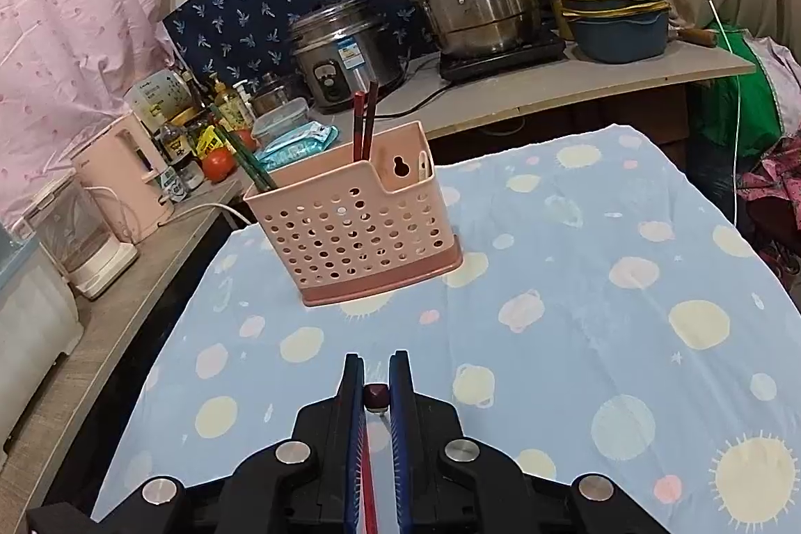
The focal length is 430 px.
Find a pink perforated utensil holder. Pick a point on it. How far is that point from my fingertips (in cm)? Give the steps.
Where the fingertips would meet: at (381, 380), depth ≈ 12.9 cm
Pink perforated utensil holder: at (354, 225), depth ≈ 42.2 cm
Ahead = object depth - fingertip depth = 42.2 - 12.9 = 29.3 cm
Right of the fingertips ≈ -2.4 cm
Down from the fingertips ≈ -7.2 cm
Straight-line distance = sqrt(ahead^2 + right^2 + down^2) = sqrt(29.3^2 + (-2.4)^2 + (-7.2)^2) = 30.3 cm
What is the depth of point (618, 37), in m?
0.64
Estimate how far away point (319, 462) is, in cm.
7.6
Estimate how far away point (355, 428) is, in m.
0.09
